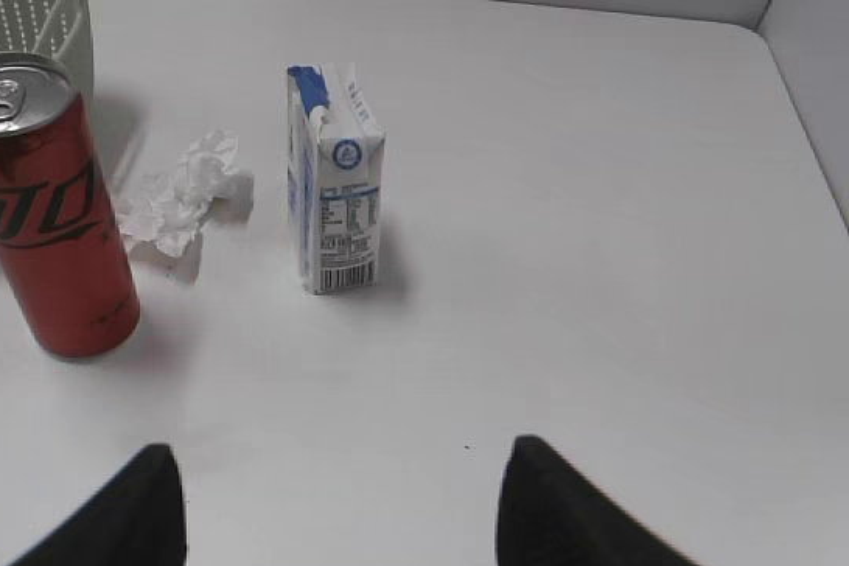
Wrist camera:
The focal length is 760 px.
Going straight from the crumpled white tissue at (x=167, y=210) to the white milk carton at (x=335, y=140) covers 14 centimeters.
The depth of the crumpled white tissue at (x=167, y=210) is 44 centimeters.
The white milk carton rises 11 centimeters from the table.
